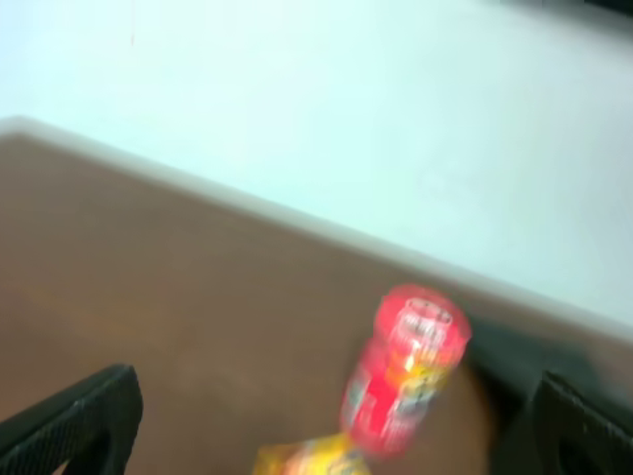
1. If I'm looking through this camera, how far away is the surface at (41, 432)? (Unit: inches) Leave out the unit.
2.6
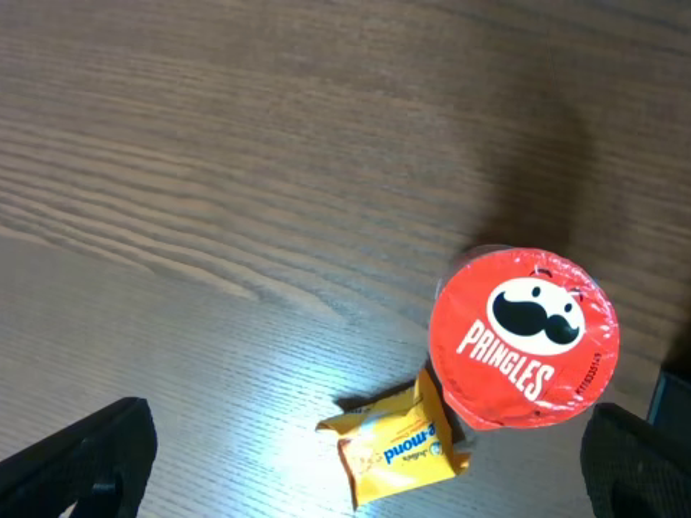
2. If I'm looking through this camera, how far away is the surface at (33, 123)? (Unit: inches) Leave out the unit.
13.2
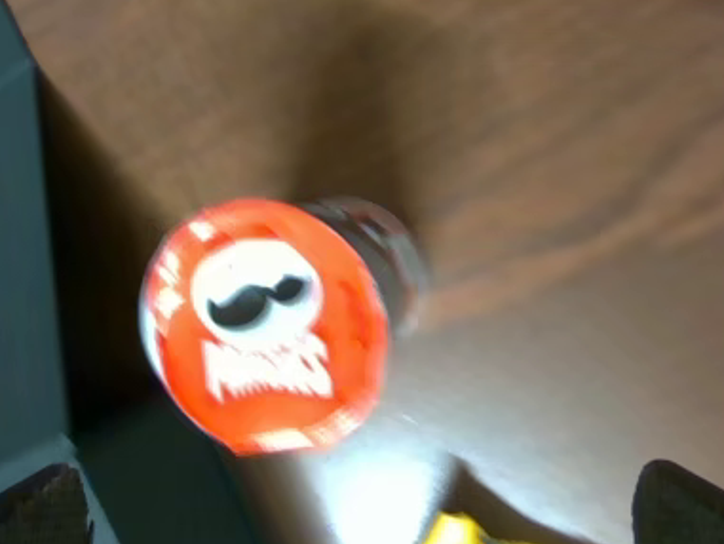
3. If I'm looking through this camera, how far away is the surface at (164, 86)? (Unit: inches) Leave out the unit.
10.7
